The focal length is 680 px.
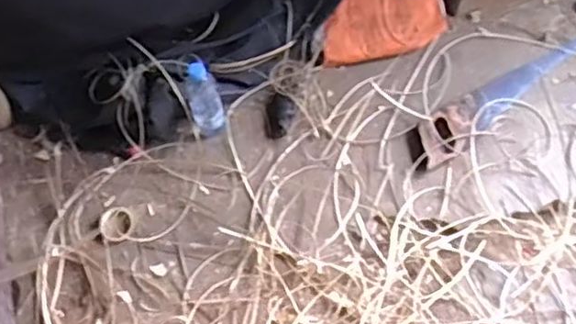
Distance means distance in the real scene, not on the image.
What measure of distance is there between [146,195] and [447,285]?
65.9 cm

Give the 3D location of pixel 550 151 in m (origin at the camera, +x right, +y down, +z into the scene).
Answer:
(0.560, -0.021, 1.463)

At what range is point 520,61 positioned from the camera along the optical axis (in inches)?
61.81

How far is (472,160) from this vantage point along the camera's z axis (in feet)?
4.76

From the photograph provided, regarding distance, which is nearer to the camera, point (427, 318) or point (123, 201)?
point (427, 318)

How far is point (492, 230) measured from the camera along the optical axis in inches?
55.60

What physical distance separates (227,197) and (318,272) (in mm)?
258

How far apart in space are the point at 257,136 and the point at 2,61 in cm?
57.9

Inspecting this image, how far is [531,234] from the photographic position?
1414 mm

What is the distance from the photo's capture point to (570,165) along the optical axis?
1.47 m

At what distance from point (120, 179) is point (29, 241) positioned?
0.760 feet

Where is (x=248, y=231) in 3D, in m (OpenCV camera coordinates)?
(-0.085, 0.147, 1.434)

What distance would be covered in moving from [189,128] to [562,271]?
2.716 feet

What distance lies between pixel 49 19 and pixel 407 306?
35.63 inches

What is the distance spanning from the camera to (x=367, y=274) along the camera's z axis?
137.6 centimetres

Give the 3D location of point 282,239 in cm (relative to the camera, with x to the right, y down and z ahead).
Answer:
(-1.1, 16.1, 142.1)

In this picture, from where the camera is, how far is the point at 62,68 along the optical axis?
1.49 m

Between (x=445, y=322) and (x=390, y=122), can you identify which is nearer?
(x=445, y=322)

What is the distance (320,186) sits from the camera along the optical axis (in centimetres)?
144.9

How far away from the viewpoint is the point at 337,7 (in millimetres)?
1578
